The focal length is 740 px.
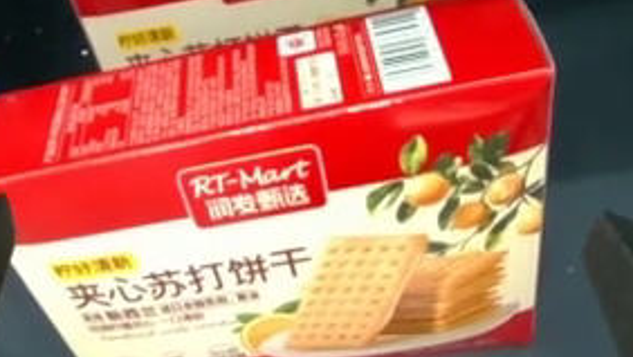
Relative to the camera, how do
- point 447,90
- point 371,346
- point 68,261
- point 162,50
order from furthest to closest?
point 162,50 > point 371,346 > point 68,261 > point 447,90

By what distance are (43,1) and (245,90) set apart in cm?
32.4

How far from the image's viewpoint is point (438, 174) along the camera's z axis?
25.8 cm

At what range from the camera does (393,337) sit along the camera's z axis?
321 mm

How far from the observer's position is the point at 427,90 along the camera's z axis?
0.796 feet

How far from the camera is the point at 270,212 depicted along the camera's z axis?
0.856 ft

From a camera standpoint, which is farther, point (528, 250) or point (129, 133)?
point (528, 250)

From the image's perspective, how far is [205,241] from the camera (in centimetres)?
26.8

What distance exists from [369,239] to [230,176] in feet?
0.196

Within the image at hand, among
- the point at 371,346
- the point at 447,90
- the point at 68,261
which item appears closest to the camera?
the point at 447,90

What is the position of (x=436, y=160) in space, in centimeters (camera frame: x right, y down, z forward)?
(4.0, -0.5, 25.5)

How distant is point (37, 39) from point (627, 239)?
503 mm

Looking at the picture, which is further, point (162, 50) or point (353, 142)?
point (162, 50)

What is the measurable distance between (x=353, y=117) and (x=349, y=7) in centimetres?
16.6

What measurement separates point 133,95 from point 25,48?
0.319 meters

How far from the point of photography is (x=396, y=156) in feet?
0.827

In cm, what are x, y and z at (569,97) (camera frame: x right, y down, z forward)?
(15.0, -4.7, 46.7)

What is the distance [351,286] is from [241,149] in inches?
3.17

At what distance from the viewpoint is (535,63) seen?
0.245 metres

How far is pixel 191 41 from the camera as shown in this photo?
0.398 metres

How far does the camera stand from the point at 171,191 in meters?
0.252

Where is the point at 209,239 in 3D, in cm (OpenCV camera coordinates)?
(-4.0, 2.3, 26.8)

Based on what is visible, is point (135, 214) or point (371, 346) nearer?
point (135, 214)
